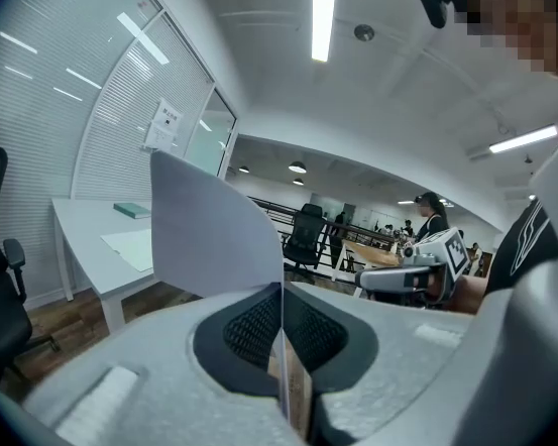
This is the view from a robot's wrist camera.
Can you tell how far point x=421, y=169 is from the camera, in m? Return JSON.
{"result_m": 2.21}

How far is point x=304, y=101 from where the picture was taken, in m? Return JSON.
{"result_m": 2.38}

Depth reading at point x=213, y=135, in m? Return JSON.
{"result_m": 2.06}

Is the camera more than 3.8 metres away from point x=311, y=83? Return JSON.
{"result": false}

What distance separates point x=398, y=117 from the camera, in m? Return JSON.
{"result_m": 2.14}

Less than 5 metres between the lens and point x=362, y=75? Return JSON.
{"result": true}

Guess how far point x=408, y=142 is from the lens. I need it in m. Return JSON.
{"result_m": 2.19}

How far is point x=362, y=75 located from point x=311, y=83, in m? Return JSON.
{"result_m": 1.07}

